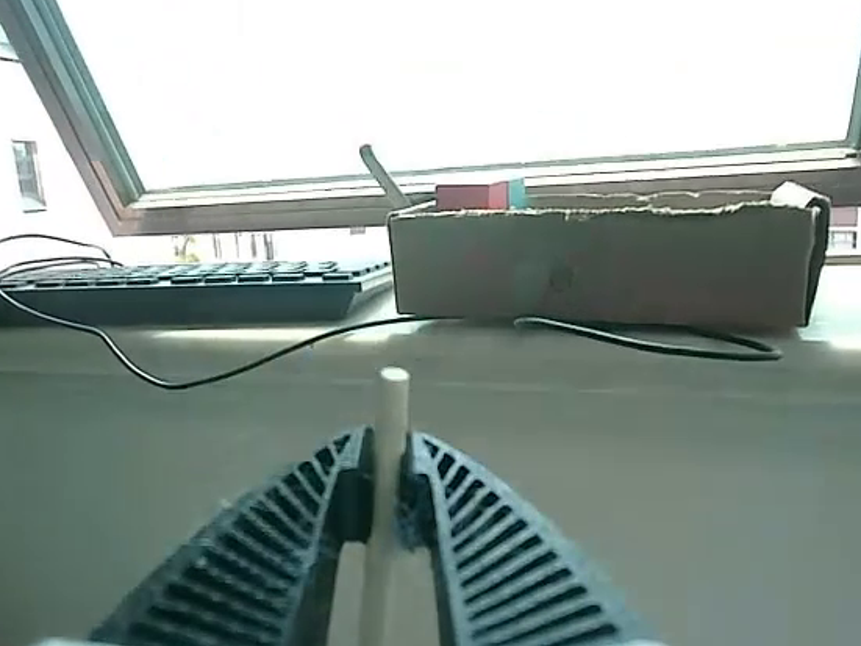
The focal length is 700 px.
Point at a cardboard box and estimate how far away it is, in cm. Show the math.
Location: (607, 263)
Edge pixels: (391, 258), (824, 258)
Apparent size = 824 - 391 = 433 px
Actual size ≈ 17.6 cm
Distance from the camera = focal length · actual size / apparent size = 700 · 17.6 / 433 = 28.5 cm
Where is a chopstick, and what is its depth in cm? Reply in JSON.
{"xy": [391, 405], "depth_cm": 12.5}
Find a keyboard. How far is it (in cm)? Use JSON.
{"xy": [147, 288], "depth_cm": 37.5}
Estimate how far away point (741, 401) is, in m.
0.302
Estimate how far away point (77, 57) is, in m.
0.758
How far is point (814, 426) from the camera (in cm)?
30.0
